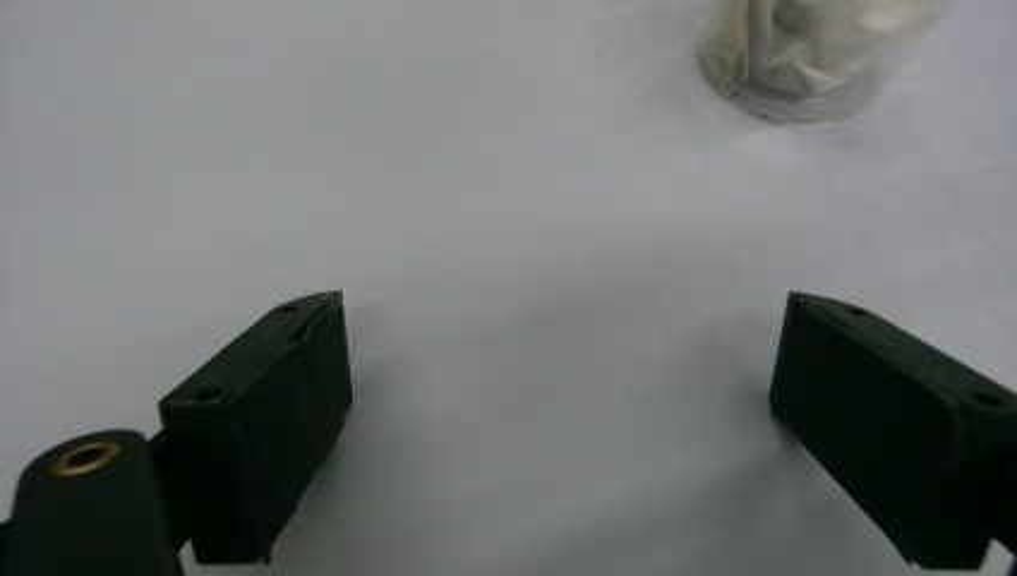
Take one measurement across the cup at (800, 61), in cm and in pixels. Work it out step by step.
Actual span ~ 5.3 cm
Edges: (699, 61), (900, 61)
Span in the image = 900 - 699 = 201 px
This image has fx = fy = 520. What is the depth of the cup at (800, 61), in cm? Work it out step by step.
Depth = focal length * actual span / span in the image = 520 * 5.3 / 201 = 13.7 cm
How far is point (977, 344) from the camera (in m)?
0.108
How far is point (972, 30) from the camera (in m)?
0.155
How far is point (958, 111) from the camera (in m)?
0.140
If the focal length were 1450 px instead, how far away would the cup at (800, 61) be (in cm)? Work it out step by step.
Depth = focal length * actual span / span in the image = 1450 * 5.3 / 201 = 38.2 cm
